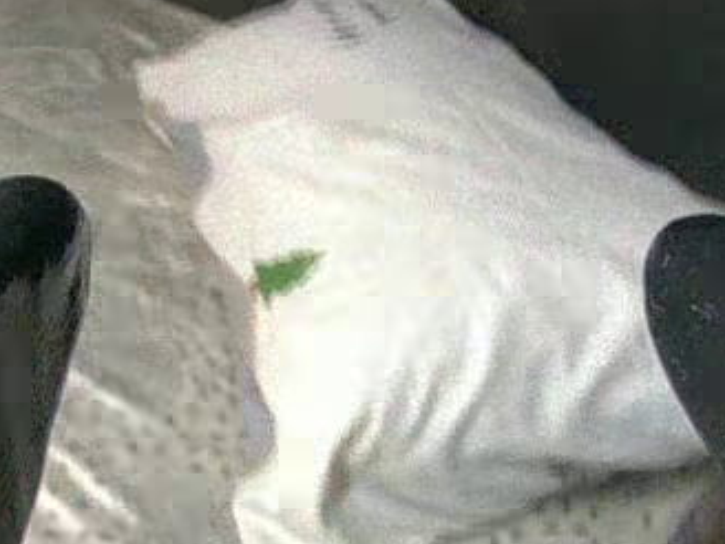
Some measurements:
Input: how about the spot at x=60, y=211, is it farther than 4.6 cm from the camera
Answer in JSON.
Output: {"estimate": true}
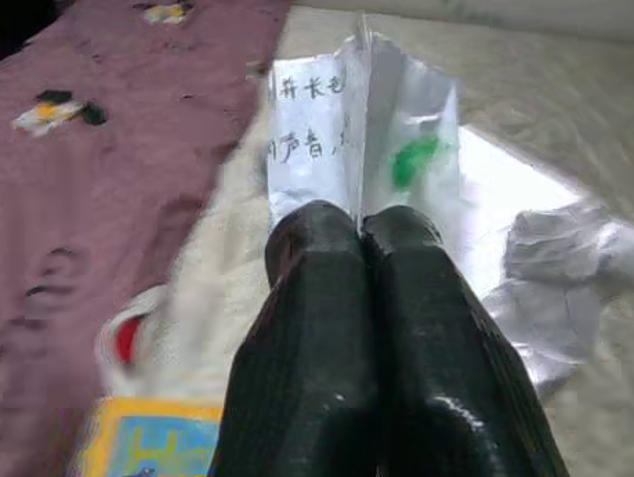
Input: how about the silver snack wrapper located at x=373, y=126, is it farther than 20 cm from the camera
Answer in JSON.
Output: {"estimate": false}
